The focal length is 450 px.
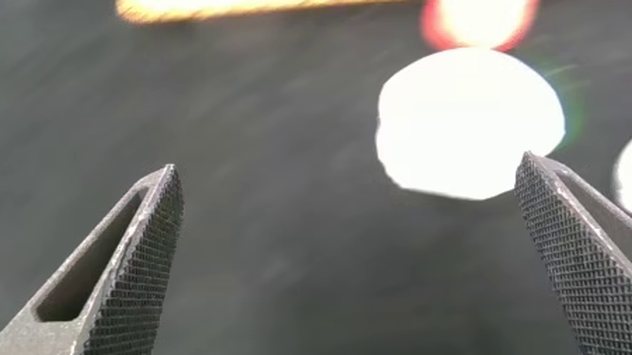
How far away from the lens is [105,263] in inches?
3.56

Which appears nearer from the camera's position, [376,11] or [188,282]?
[188,282]

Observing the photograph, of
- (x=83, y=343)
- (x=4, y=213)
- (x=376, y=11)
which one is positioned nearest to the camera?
(x=83, y=343)

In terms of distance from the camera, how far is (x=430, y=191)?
0.959ft

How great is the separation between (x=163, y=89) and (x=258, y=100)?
2.84 inches

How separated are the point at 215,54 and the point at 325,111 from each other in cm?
10.9

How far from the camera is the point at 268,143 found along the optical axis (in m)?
0.310

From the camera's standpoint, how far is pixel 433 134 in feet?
1.006

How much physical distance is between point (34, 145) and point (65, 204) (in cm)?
5.8

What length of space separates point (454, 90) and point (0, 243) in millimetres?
299

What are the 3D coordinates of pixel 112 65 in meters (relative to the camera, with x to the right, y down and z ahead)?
(-0.158, -0.087, 0.352)

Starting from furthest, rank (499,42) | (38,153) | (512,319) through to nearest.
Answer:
(499,42) → (38,153) → (512,319)

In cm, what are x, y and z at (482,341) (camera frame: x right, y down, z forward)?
(8.8, 8.7, 23.7)

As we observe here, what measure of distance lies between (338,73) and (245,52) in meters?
0.079

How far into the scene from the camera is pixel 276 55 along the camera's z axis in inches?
14.50

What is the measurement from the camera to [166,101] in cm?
33.1

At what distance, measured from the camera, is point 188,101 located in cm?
33.2

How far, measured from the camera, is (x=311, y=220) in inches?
10.84

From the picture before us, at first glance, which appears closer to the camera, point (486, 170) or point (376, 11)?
point (486, 170)

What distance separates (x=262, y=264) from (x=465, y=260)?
4.66 inches

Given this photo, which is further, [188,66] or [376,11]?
[376,11]

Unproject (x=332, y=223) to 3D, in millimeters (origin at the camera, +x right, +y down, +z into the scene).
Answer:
(10, 28, 275)

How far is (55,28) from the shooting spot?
0.376 metres
